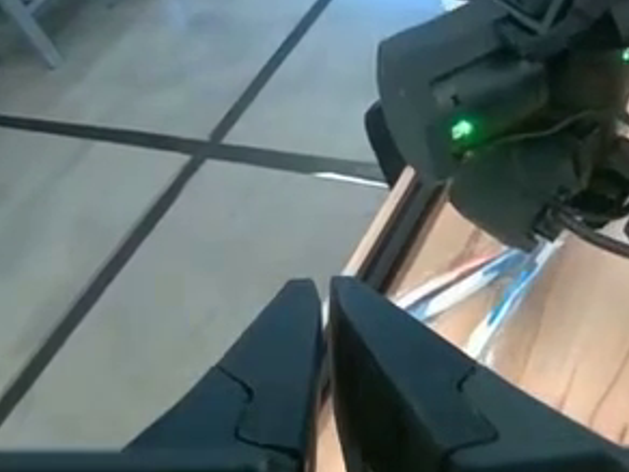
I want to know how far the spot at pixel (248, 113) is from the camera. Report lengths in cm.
Looks like 246.0 cm.

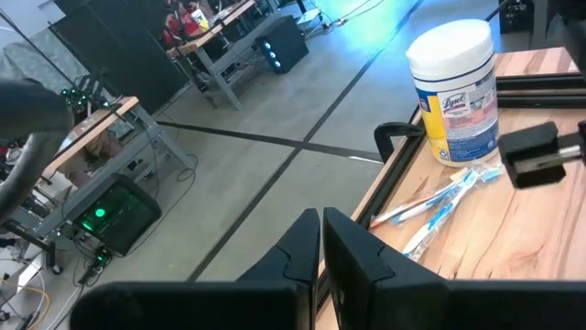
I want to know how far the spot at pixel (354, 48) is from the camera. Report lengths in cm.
Looks like 330.3 cm.

